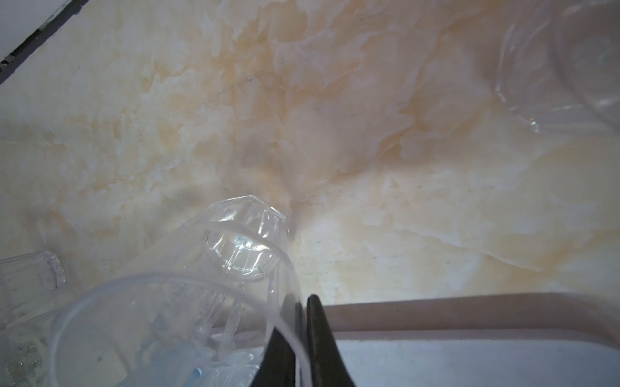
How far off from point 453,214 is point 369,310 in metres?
0.081

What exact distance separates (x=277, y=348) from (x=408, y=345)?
119mm

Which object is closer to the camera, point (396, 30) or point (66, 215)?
point (396, 30)

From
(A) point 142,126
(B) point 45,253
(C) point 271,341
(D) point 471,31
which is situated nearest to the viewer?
(C) point 271,341

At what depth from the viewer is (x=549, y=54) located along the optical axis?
0.337ft

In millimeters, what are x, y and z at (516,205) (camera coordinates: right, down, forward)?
(114, 11, 114)

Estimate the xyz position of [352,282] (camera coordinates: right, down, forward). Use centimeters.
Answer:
(3.6, 6.5, 15.3)

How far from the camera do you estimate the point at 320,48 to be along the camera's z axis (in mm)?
140

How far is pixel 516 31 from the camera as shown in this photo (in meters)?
0.106

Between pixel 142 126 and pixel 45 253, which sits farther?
pixel 45 253

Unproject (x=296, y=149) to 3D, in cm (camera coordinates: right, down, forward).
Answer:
(-0.3, -2.3, 15.5)

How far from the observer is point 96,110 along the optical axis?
0.232 metres

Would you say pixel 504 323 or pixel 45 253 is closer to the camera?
pixel 504 323

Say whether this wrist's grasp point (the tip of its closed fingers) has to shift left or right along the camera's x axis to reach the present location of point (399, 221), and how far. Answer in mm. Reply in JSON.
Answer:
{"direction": "right", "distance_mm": 63}

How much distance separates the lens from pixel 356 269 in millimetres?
151

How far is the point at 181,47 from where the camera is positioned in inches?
7.12

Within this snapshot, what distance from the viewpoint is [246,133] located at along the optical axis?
16.8 cm

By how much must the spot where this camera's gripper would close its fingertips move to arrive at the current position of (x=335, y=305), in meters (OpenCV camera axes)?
(0.027, 0.033, 0.065)

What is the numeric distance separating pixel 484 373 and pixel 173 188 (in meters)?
0.260

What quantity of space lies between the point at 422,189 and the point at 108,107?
0.297m

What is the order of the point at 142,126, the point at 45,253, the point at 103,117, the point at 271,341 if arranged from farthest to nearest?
the point at 45,253
the point at 103,117
the point at 142,126
the point at 271,341

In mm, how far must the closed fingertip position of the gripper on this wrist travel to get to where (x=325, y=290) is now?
73

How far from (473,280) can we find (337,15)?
169 millimetres

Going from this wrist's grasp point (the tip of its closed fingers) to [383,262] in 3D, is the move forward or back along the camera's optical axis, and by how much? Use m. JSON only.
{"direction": "forward", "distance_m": 0.049}

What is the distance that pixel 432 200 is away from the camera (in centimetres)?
12.9

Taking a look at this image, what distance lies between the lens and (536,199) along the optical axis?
0.111 m

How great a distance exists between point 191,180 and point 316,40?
148 millimetres
